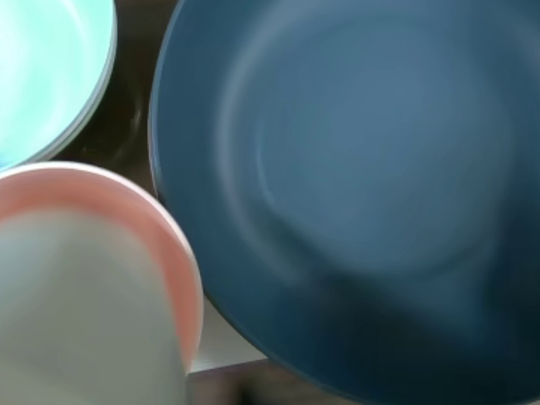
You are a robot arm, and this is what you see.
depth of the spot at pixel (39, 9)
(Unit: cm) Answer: About 20 centimeters from the camera.
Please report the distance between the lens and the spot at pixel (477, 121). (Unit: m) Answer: Maybe 0.23 meters.
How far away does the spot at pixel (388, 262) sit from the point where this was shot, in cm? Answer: Roughly 22 centimeters.
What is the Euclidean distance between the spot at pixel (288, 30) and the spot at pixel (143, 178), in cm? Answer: They're about 9 centimeters apart.
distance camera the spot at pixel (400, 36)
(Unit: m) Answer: 0.23 meters, roughly.
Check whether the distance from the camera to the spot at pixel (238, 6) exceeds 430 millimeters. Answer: No
